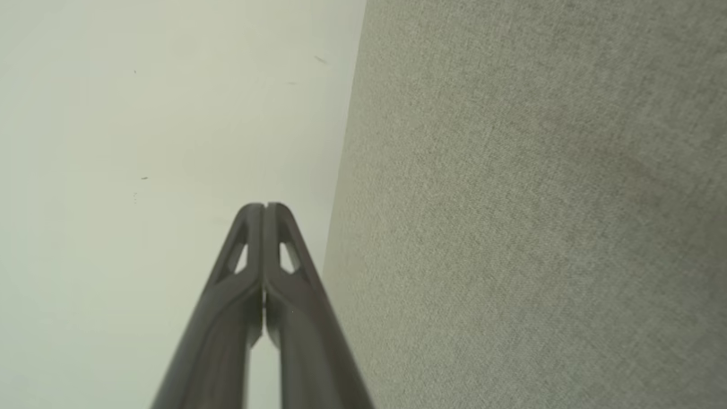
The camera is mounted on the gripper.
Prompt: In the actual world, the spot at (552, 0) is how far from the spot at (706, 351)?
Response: It's about 4.7 inches.

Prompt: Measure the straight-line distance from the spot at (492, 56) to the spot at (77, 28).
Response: It's about 17.4 inches.

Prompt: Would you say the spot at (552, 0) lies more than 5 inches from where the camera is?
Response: yep

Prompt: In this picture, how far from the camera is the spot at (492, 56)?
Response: I'd estimate 8.0 inches.

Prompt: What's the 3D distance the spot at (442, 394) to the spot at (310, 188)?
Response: I get 15.4 inches.

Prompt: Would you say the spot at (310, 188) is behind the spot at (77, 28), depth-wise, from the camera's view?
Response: yep

